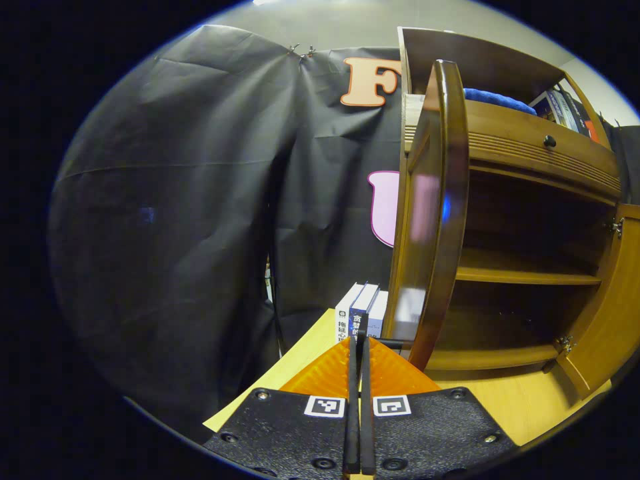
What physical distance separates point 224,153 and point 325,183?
0.097 m

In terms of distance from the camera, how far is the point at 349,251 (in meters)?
0.201

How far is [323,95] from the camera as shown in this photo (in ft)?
0.589

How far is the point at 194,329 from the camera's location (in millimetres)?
140

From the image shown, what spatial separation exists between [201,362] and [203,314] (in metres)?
0.060

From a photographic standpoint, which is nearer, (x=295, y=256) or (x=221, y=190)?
(x=221, y=190)

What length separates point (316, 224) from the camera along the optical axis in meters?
0.199

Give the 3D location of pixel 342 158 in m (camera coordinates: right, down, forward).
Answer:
(0.019, -0.088, 0.189)

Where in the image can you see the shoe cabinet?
(534,160)

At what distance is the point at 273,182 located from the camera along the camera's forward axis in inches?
7.02

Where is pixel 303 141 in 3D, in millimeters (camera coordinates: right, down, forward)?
(-20, -107, 186)

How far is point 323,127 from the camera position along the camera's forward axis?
0.189 m

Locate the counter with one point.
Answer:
[521,407]

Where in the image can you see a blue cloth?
[497,100]

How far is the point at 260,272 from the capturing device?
0.188m

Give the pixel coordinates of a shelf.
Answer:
(521,274)

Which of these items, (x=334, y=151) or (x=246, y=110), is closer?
(x=246, y=110)

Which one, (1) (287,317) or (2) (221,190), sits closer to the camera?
(2) (221,190)

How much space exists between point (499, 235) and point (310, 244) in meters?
0.169

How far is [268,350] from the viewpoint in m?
0.201
